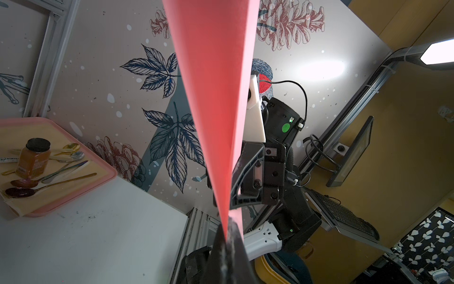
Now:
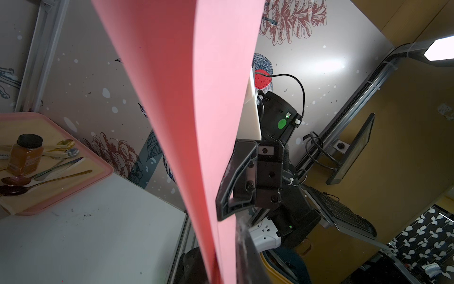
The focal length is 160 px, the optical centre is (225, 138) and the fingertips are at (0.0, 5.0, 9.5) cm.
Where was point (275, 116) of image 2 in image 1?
[279, 120]
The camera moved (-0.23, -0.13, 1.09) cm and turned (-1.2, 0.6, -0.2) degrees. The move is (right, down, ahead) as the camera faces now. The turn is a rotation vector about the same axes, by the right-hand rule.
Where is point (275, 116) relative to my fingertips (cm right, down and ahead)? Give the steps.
Match in image 1: (279, 120)
Lens distortion: small
Corrected for the turn = (279, 120) rotated by (1.2, -0.6, 0.2) degrees = (277, 117)
Parallax in x = 277 - 275 = 2 px, too small to triangulate
Depth ≈ 24.2 cm
Right of the camera = (x - centre x) · depth / focal length = (275 - 225) · 24.2 / 160 = 7.6 cm
Down from the camera = (y - centre y) · depth / focal length = (116 - 138) · 24.2 / 160 = -3.3 cm
Offset = (right, down, depth) - fingertips = (7.6, -3.3, 24.2) - (0.0, 5.0, 9.5) = (7.6, -8.3, 14.7) cm
Would the fingertips close on that exact spot? no
